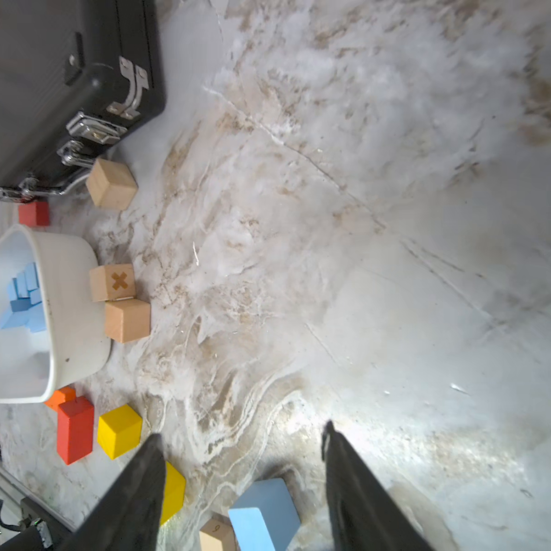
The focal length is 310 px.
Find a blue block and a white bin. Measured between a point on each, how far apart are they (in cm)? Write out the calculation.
Blue block: at (267, 502), depth ≈ 19.6 cm
White bin: at (73, 314), depth ≈ 29.1 cm
Offset across the image ≈ 20.2 cm
Depth offset = 29.1 - 19.6 = 9.5 cm
Straight-line distance = √(offset across the image² + depth offset²) = √(20.2² + 9.5²) = 22.3 cm
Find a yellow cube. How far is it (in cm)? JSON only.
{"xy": [119, 430], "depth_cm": 29.1}
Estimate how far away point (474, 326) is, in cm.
14.4
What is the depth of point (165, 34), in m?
0.254
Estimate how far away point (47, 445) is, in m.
0.467
